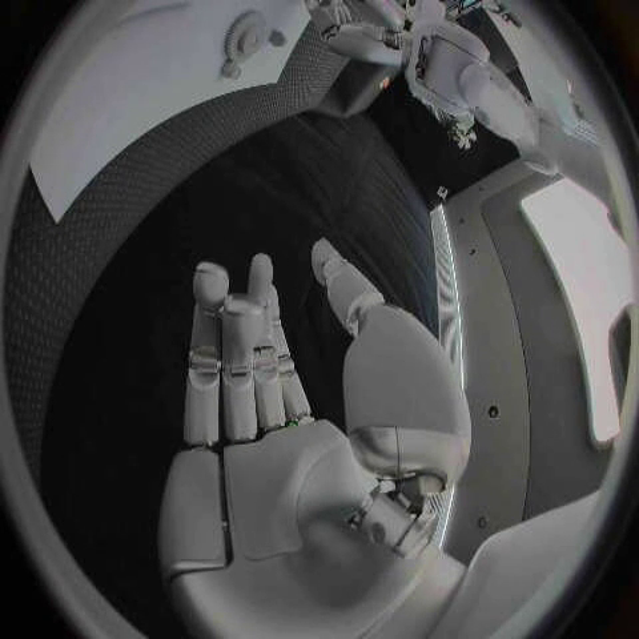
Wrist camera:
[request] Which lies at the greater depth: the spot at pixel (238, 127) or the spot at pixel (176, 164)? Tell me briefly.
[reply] That's the spot at pixel (238, 127).
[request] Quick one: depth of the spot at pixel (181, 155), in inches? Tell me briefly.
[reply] It's about 6.7 inches away.
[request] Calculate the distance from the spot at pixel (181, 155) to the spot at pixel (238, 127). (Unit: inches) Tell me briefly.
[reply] roughly 5.4 inches
